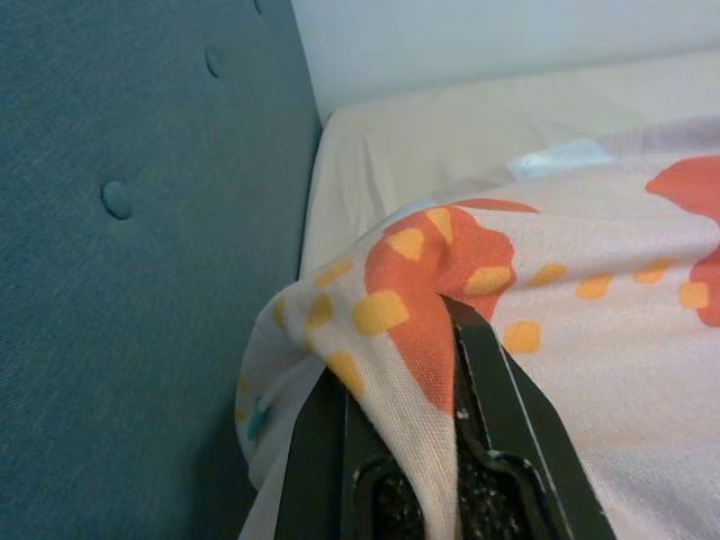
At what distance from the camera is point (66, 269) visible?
0.199 metres

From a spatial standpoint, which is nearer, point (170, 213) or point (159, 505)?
point (159, 505)

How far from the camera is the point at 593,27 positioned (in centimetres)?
82.5

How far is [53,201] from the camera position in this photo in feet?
0.646

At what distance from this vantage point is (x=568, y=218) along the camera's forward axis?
0.389ft

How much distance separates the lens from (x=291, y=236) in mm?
555

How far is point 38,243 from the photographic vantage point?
18.7 centimetres

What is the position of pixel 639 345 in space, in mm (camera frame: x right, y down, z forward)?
(67, 19, 111)

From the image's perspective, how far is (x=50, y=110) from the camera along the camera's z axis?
0.201m

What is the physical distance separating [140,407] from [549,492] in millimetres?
229

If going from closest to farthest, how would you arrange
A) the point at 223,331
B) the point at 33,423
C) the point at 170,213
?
the point at 33,423, the point at 170,213, the point at 223,331

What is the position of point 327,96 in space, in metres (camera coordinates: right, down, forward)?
(-0.064, -0.318, 0.855)

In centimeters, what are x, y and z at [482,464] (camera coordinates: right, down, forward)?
(1.5, 2.5, 6.0)

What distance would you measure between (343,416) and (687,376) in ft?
0.277

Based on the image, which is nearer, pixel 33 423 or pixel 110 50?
pixel 33 423

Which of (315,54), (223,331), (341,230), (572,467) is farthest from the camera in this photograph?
(315,54)

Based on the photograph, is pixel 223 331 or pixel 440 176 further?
pixel 440 176

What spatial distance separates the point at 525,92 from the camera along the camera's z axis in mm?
819

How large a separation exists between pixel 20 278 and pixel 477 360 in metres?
0.182

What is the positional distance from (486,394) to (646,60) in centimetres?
101.2

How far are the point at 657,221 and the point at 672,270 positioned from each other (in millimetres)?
14

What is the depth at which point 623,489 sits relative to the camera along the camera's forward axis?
8.4 cm

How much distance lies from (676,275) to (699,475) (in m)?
0.060
